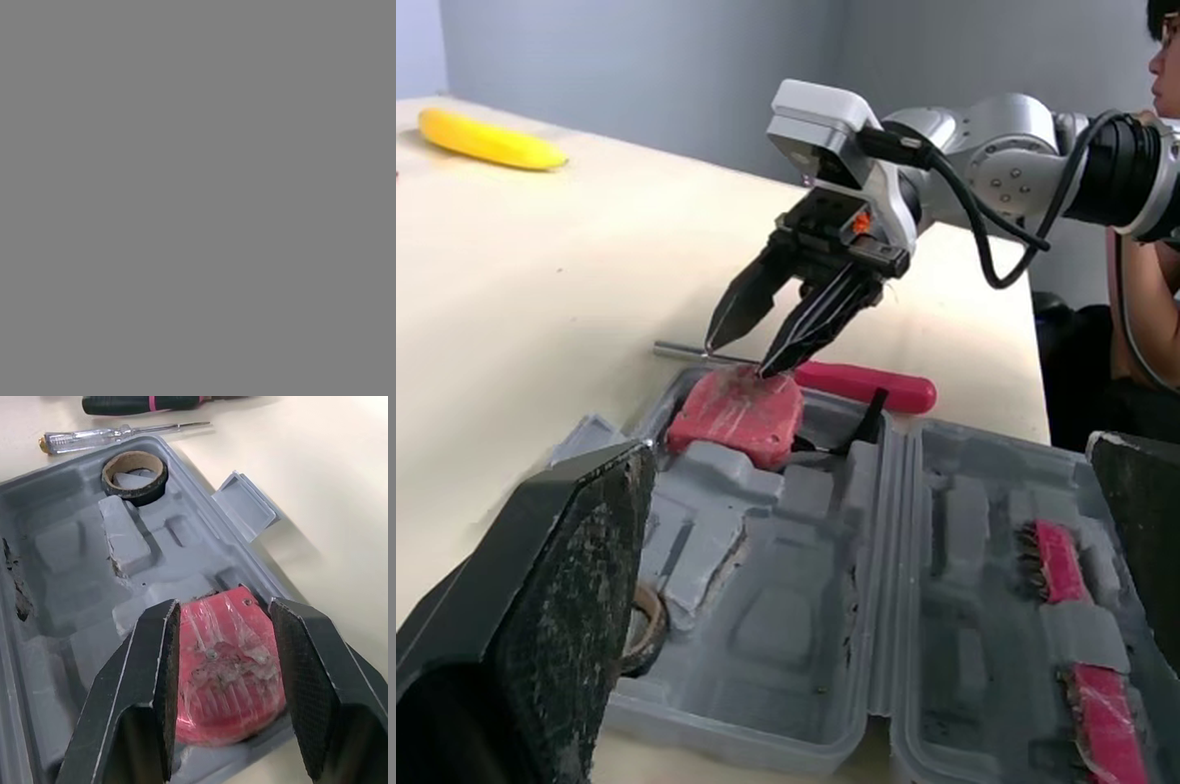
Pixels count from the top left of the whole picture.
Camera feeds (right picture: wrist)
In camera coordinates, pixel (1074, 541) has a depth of 28.3 centimetres.
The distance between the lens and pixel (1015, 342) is 50.2 centimetres.
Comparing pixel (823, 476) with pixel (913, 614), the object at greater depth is pixel (823, 476).
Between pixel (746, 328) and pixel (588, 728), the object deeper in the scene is pixel (746, 328).
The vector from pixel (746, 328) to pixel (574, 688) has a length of 27.6 centimetres.
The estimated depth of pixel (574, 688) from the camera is 6.9 centimetres.
